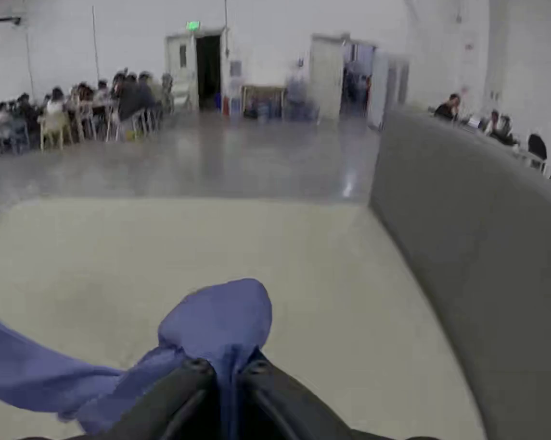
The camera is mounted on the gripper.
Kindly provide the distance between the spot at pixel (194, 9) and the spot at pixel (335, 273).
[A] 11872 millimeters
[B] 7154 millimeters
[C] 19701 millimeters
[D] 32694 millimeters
[B] 7154 millimeters
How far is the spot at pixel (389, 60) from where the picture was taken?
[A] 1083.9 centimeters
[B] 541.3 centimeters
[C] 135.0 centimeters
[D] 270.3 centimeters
[B] 541.3 centimeters
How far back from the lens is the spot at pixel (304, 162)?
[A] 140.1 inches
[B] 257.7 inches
[A] 140.1 inches
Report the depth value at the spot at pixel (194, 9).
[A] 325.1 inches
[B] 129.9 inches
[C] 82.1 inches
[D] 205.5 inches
[D] 205.5 inches
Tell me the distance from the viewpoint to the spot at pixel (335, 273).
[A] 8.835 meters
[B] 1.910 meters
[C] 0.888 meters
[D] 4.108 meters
[C] 0.888 meters
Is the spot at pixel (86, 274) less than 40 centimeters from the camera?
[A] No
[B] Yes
[A] No
